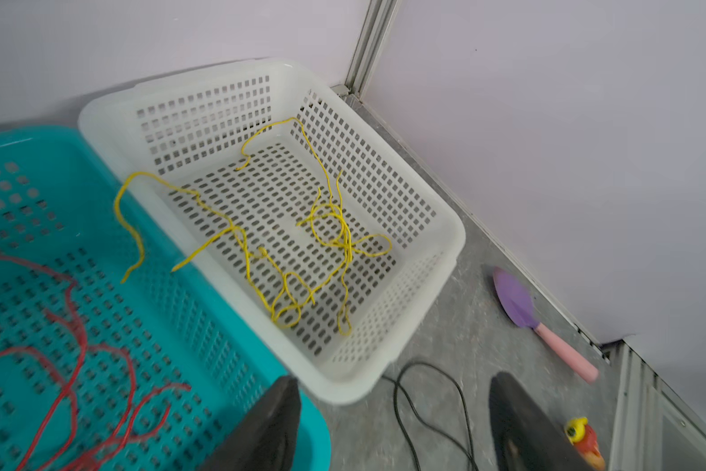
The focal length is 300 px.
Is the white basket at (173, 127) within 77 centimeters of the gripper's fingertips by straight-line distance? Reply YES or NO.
YES
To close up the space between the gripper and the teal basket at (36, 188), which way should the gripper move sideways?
left
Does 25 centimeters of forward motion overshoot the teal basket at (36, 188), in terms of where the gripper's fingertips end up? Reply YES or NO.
YES
